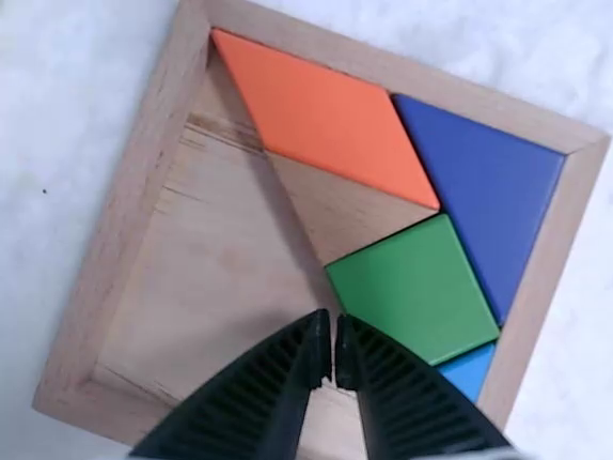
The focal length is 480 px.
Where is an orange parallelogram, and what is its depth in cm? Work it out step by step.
Position in the image: (320, 112)
Opposite edges: (309, 165), (342, 74)
Size in pixels = sqrt((342 - 309)^2 + (165 - 74)^2) = 97 px
Actual size ≈ 2.5 cm
Depth = focal length * actual size / size in pixels = 480 * 2.5 / 97 = 12.4 cm
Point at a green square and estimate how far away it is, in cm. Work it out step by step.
Position in the image: (411, 289)
Opposite edges: (385, 238), (440, 362)
Size in pixels = sqrt((440 - 385)^2 + (362 - 238)^2) = 136 px
Actual size ≈ 3.6 cm
Depth = focal length * actual size / size in pixels = 480 * 3.6 / 136 = 12.7 cm
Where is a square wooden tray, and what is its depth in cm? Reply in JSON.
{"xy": [128, 214], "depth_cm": 13.2}
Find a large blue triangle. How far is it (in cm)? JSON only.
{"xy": [491, 182], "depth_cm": 12.7}
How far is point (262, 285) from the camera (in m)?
0.135
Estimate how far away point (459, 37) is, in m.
0.134
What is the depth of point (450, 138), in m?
0.126
